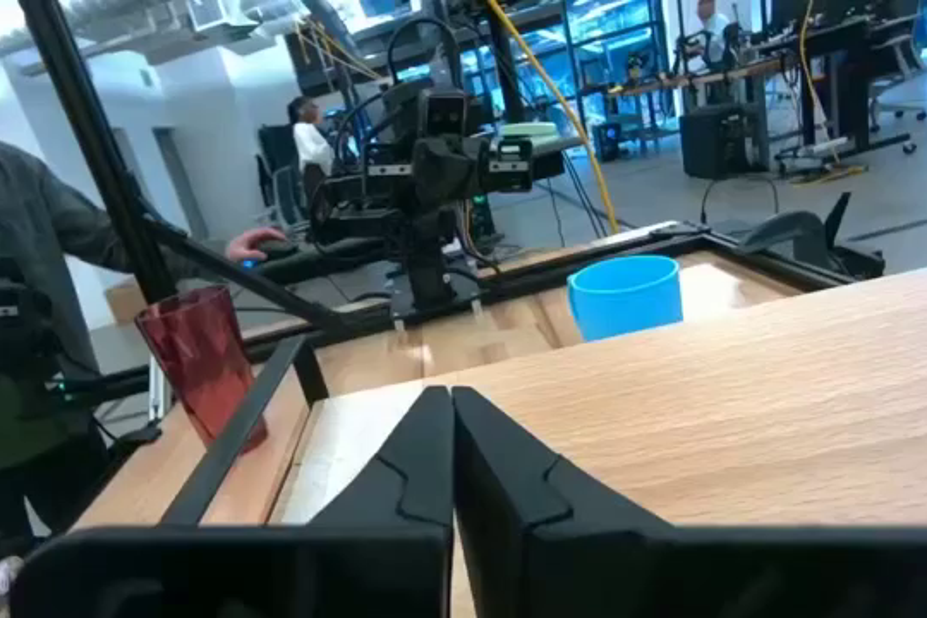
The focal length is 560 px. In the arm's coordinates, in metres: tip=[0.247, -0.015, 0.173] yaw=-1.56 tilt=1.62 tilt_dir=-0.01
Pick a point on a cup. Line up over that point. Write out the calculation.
Cup: at (636, 290)
Spot straight below the gripper: (511, 614)
Error right in the image: about 0.152 m
Error up in the image: about 0.325 m
Image right, in the arm's axes = (cos(yaw), sin(yaw)) = (cos(-1.56), sin(-1.56)) = (0.011, -1.000)
Image up, in the arm's axes = (-sin(yaw), cos(yaw)) = (1.000, 0.011)
Move = error right * image right + error up * image up = 0.152 * (0.011, -1.000) + 0.325 * (1.000, 0.011) = (0.327, -0.148) m
New position = tip + move = (0.247, -0.015) + (0.327, -0.148) = (0.574, -0.163) m
Length of the move = sqrt(0.327^2 + (-0.148)^2) = 0.359 m
Lined up before moving (within 0.02 m)? 0.359 >= 0.02, so no
